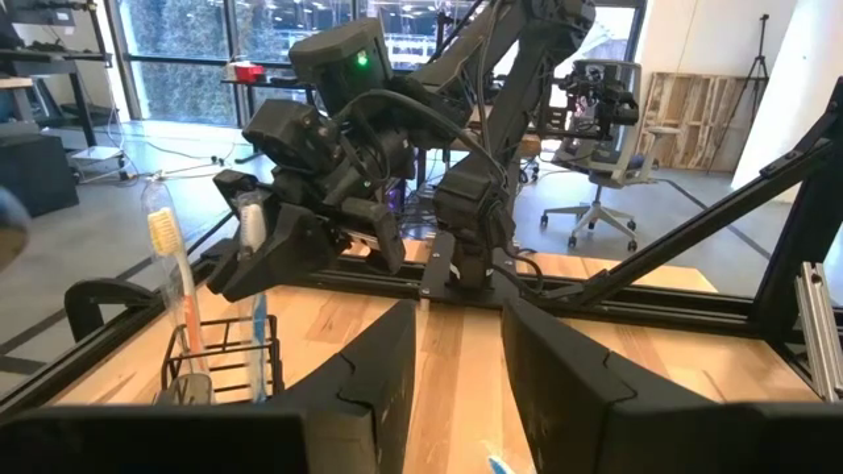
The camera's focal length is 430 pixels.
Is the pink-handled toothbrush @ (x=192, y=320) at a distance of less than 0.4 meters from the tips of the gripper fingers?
yes

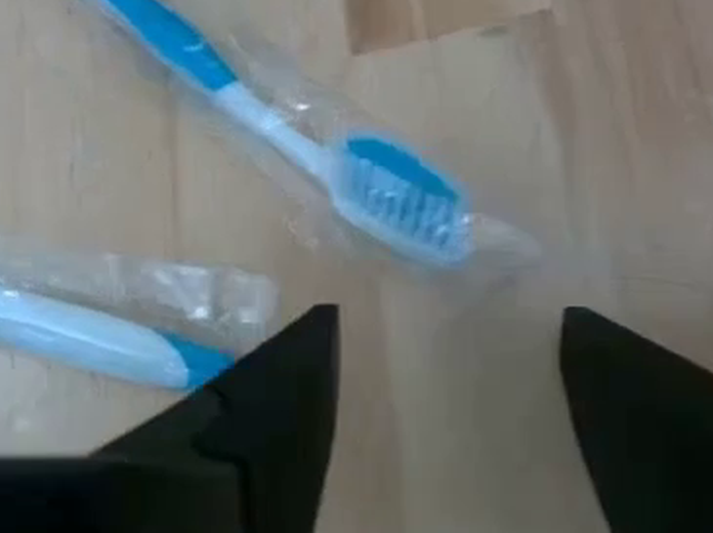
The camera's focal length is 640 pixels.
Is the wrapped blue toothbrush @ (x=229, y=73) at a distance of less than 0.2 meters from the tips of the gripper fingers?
yes

